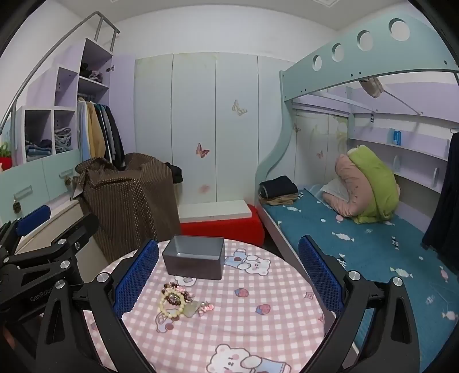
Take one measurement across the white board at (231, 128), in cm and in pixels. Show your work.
Physical span ≈ 40.0 cm
Opposite edges: (215, 128), (258, 128)
Span in the image = 258 - 215 = 43 px
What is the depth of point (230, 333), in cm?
25.5
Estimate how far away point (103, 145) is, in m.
1.084
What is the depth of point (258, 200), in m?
1.699
